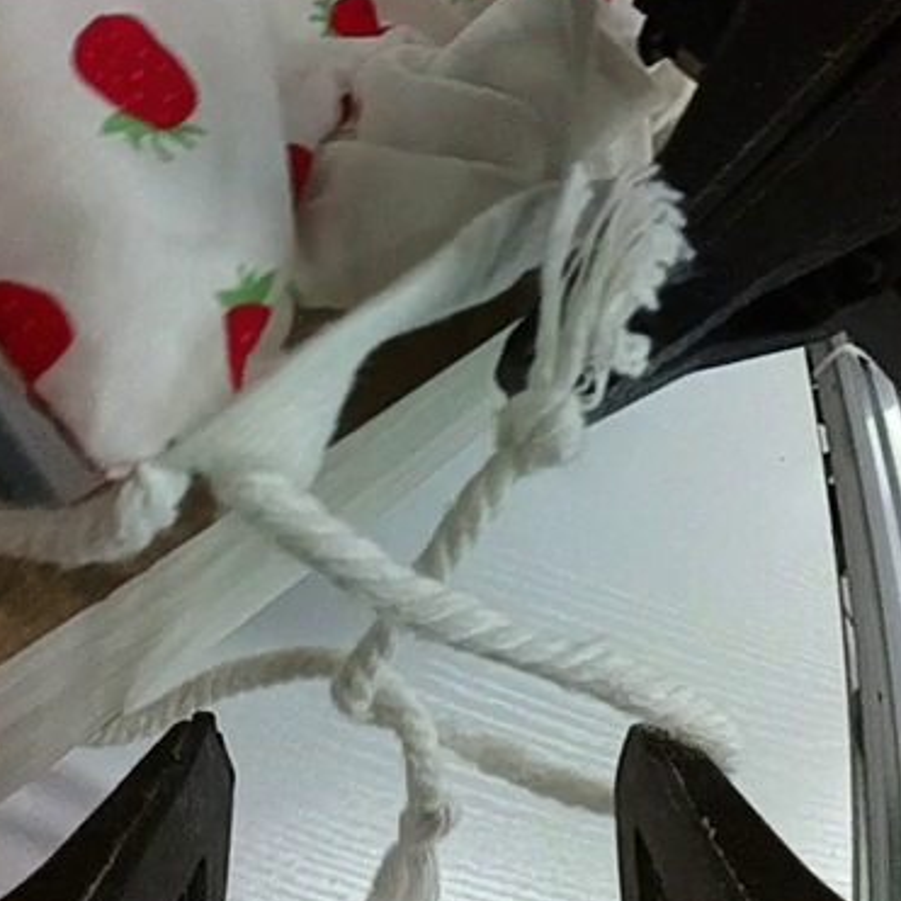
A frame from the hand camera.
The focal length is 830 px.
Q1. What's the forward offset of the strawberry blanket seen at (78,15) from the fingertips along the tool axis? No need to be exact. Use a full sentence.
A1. For the fingertips to be even with the strawberry blanket seen at (78,15), the arm must advance 1 in.

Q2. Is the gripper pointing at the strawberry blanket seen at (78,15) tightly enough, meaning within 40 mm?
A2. No.

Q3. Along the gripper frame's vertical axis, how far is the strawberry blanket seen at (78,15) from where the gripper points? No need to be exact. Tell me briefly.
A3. Move 3 in up.

